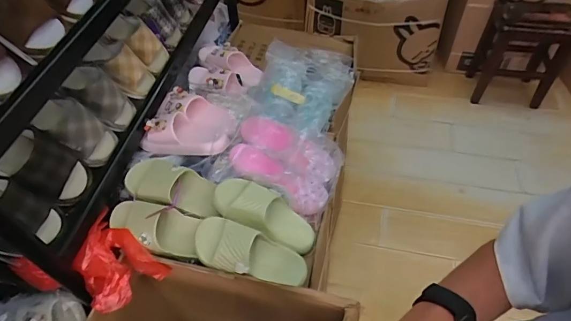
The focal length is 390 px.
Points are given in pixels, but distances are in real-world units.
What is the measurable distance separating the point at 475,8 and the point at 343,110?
1.39 meters

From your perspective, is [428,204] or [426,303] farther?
[428,204]

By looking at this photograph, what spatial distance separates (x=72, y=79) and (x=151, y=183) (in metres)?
0.30

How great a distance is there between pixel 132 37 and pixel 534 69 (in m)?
1.97

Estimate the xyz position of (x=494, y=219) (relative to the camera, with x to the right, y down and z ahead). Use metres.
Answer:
(0.910, 0.258, 1.721)

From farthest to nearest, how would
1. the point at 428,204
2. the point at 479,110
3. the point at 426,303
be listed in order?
1. the point at 479,110
2. the point at 428,204
3. the point at 426,303

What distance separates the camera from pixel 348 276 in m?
1.63

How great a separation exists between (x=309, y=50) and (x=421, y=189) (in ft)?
3.05

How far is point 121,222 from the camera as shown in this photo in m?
0.80

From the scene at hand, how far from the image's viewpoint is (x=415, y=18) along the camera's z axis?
1876 mm

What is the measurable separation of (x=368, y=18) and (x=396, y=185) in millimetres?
804

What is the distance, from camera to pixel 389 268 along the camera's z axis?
164.3 cm

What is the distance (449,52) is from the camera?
84.39 inches

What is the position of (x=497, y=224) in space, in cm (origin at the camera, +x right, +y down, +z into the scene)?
(91.3, 27.8, 170.1)

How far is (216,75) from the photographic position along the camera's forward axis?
3.820 feet

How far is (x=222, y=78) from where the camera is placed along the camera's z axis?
1.15 metres

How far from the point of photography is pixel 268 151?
911mm

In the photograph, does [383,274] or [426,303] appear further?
[383,274]

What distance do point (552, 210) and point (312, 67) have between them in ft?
2.74

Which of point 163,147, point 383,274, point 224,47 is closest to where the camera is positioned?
point 163,147

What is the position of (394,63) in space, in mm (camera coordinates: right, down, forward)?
(599, -535, 2170)

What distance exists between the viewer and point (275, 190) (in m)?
0.84

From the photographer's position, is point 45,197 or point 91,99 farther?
point 91,99
